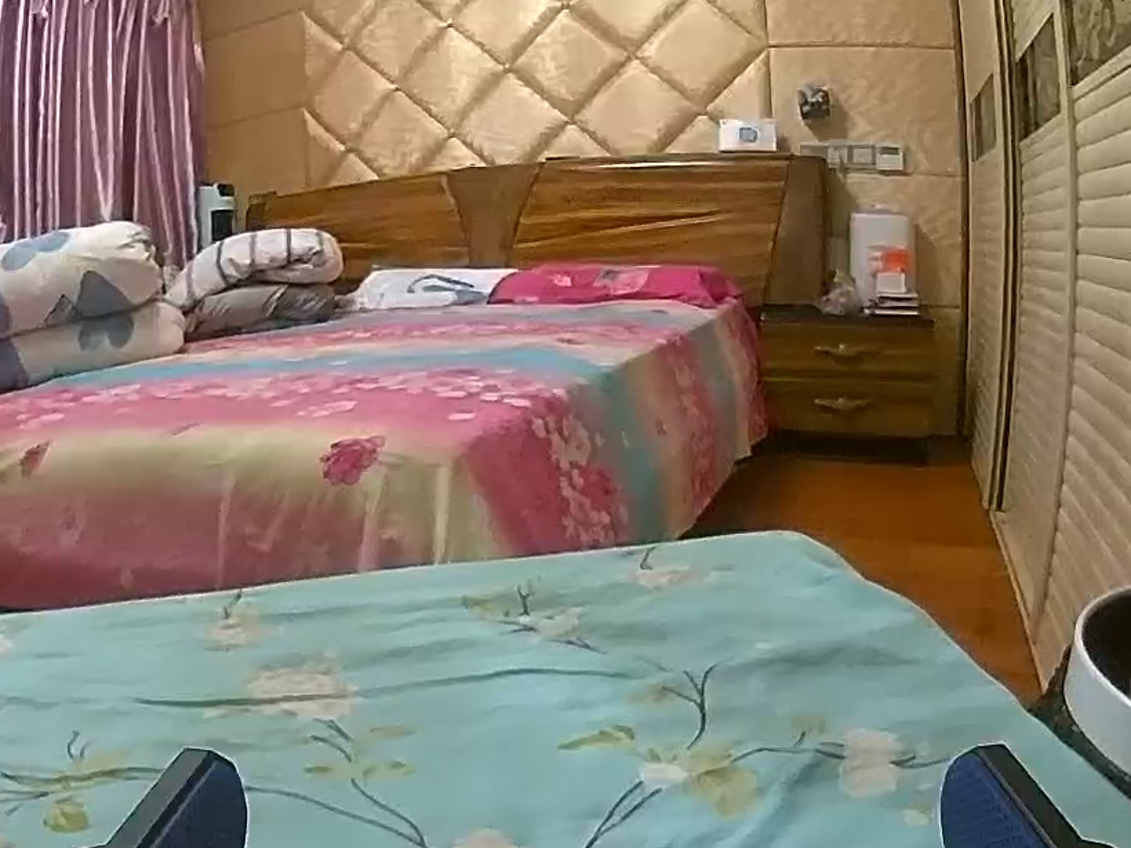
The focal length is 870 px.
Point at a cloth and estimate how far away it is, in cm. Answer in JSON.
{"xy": [512, 805], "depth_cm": 29.8}
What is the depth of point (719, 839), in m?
0.273
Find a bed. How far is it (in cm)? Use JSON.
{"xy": [334, 435], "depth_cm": 87.3}
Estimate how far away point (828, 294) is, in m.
2.376
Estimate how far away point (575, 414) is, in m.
1.103
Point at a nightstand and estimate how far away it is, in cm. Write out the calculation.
Pixel: (851, 381)
Endpoints: (842, 434), (850, 316)
Apparent span = sqrt((850 - 842)^2 + (434 - 316)^2) = 118 px
Physical span: about 32.6 cm
Distance from the camera = focal length * physical span / apparent span = 870 * 32.6 / 118 = 240.4 cm
